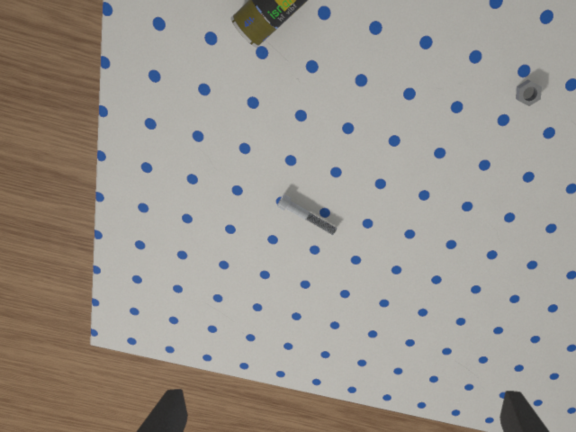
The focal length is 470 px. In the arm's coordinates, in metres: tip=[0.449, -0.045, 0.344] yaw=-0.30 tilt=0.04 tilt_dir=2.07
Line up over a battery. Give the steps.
Battery: at (263, 18)
Spot straight below the gripper: (354, 146)
Gap right in the picture ≈ -0.061 m
Gap up in the picture ≈ 0.097 m
Picture right, in the arm's axes = (cos(yaw), sin(yaw)) = (cos(-0.30), sin(-0.30)) = (0.955, -0.296)
Picture up, in the arm's axes = (-sin(yaw), cos(yaw)) = (0.296, 0.955)
Move = gap right × picture right + gap up × picture up = -0.061 × (0.955, -0.296) + 0.097 × (0.296, 0.955) = (-0.030, 0.111) m
Target = tip + move = (0.449, -0.045) + (-0.030, 0.111) = (0.419, 0.066) m
Distance to move = √((-0.030)² + 0.111²) = 0.115 m
Lined up before the move (within 0.02 m)? 0.115 ≥ 0.02, so no
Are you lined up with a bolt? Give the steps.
Bolt: at (305, 214)
Spot straight below the gripper: (354, 146)
Gap right in the picture ≈ -0.040 m
Gap up in the picture ≈ -0.056 m
Picture right, in the arm's axes = (cos(yaw), sin(yaw)) = (cos(-0.30), sin(-0.30)) = (0.955, -0.296)
Picture up, in the arm's axes = (-sin(yaw), cos(yaw)) = (0.296, 0.955)
Move = gap right × picture right + gap up × picture up = -0.040 × (0.955, -0.296) + (-0.056) × (0.296, 0.955) = (-0.055, -0.042) m
Target = tip + move = (0.449, -0.045) + (-0.055, -0.042) = (0.394, -0.087) m
Distance to move = √((-0.055)² + (-0.042)²) = 0.069 m
Lined up (within 0.02 m)? 0.069 ≥ 0.02, so no
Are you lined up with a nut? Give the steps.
Nut: at (535, 95)
Spot straight below the gripper: (354, 146)
Gap right in the picture ≈ 0.135 m
Gap up in the picture ≈ 0.043 m
Picture right, in the arm's axes = (cos(yaw), sin(yaw)) = (cos(-0.30), sin(-0.30)) = (0.955, -0.296)
Picture up, in the arm's axes = (-sin(yaw), cos(yaw)) = (0.296, 0.955)
Move = gap right × picture right + gap up × picture up = 0.135 × (0.955, -0.296) + 0.043 × (0.296, 0.955) = (0.142, 0.001) m
Target = tip + move = (0.449, -0.045) + (0.142, 0.001) = (0.591, -0.044) m
Distance to move = √(0.142² + 0.001²) = 0.142 m
Lined up (within 0.02 m)? 0.142 ≥ 0.02, so no
